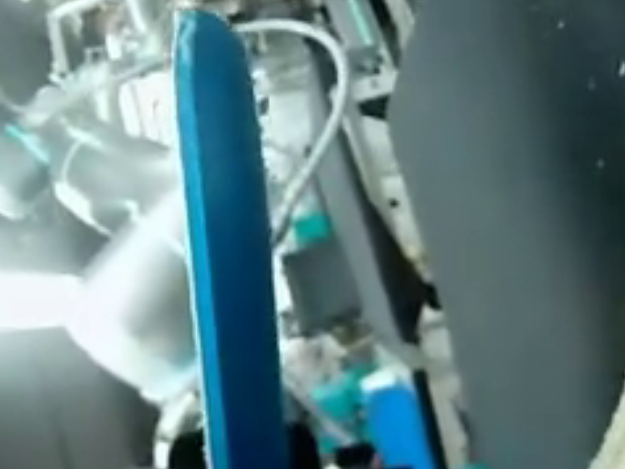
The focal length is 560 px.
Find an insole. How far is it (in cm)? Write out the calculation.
Location: (220, 312)
Edge pixels: (209, 468), (287, 461)
Apparent span = sqrt((287 - 209)**2 + (468 - 461)**2) = 78 px
Actual span ~ 1.2 cm
Distance = focal length * actual span / apparent span = 560 * 1.2 / 78 = 8.6 cm
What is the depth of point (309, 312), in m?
2.317
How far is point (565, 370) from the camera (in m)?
0.303
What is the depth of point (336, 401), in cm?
200.8
